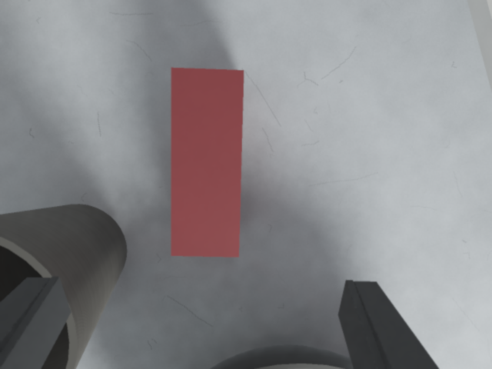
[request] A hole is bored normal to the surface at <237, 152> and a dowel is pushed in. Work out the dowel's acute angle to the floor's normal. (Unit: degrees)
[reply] about 0 deg
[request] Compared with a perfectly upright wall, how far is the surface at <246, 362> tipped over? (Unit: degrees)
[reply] about 13 deg
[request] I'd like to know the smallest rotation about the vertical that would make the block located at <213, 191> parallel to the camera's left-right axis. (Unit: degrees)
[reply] about 88 deg
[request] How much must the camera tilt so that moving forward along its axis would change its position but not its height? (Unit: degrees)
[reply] about 82 deg
